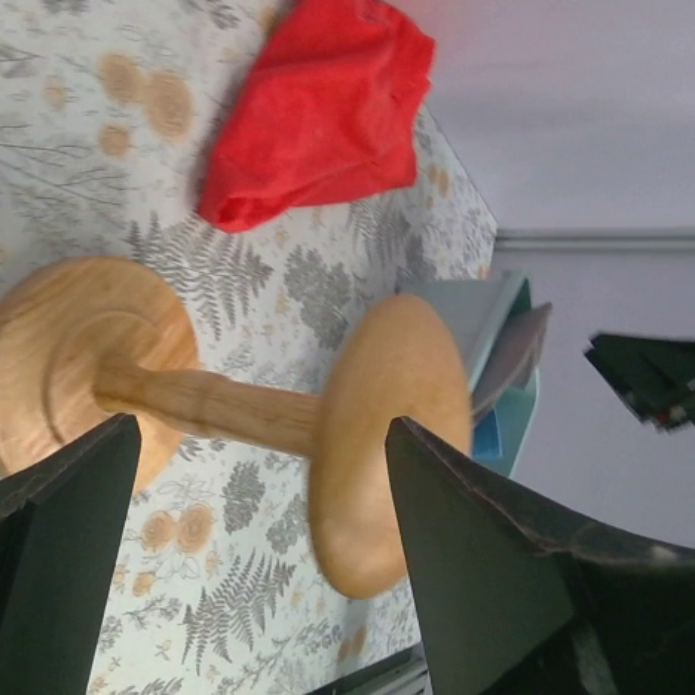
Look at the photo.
Project the fingertip-to-wooden stand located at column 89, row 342 vector onto the approach axis: how long is it?
1. 13.1 centimeters
2. 6.1 centimeters
1
Give the lateral move that would center the gripper on the wooden stand.
1. 10.1 centimeters right
2. 10.1 centimeters left
2
